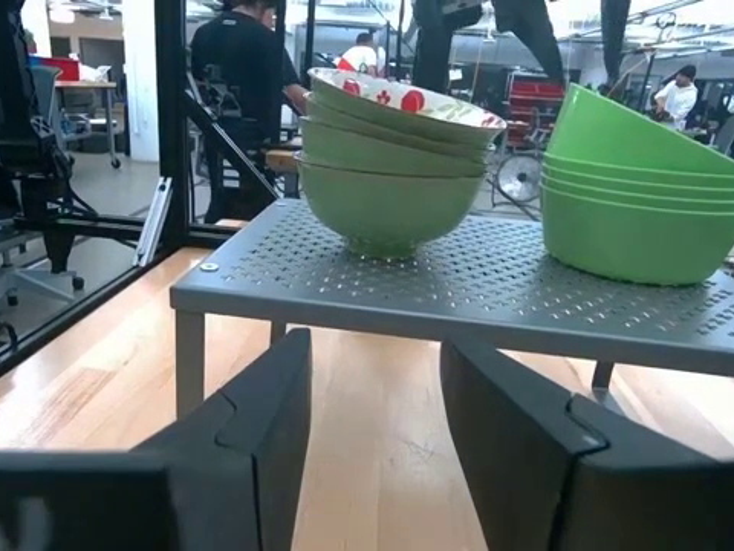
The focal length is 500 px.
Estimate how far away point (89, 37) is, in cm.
346.4
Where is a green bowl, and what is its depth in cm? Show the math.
Pixel: (624, 242)
Edges: (642, 283), (649, 208)
Size in pixels = √((649 − 642)² + (283 − 208)²) = 75 px
Actual size ≈ 4.4 cm
Depth = focal length × actual size ÷ size in pixels = 500 × 4.4 ÷ 75 = 29.3 cm
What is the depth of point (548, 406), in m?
0.069
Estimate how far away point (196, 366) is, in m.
0.258
